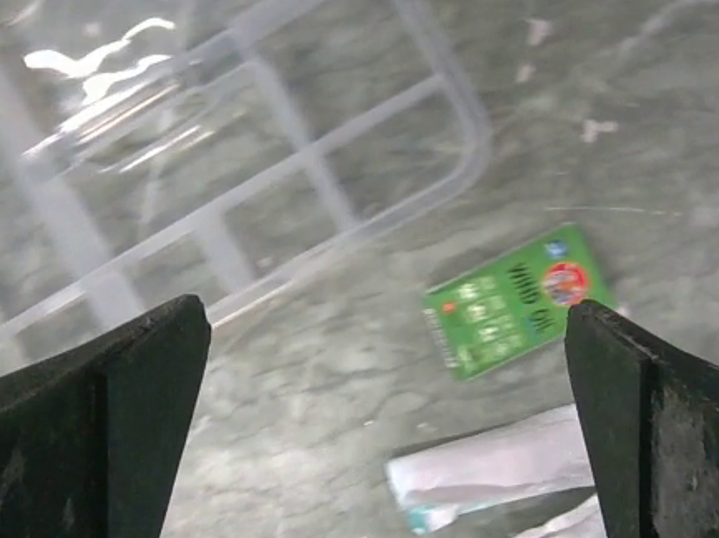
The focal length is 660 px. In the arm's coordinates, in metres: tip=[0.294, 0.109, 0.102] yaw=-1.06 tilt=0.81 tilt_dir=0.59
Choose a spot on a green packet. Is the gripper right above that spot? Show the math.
Green packet: pixel (495, 313)
Spot straight below the gripper: (423, 259)
Gap right in the image ~ 0.026 m
Gap up in the image ~ -0.016 m
Image right, in the arm's axes = (cos(yaw), sin(yaw)) = (cos(-1.06), sin(-1.06)) = (0.489, -0.872)
Image up, in the arm's axes = (-sin(yaw), cos(yaw)) = (0.872, 0.489)
Move = gap right * image right + gap up * image up = 0.026 * (0.489, -0.872) + (-0.016) * (0.872, 0.489) = (-0.001, -0.030) m
Goal = tip + move = (0.294, 0.109) + (-0.001, -0.030) = (0.293, 0.079) m
Distance to move = sqrt((-0.001)**2 + (-0.030)**2) = 0.030 m
Lined up (within 0.02 m)? 0.030 >= 0.02, so no
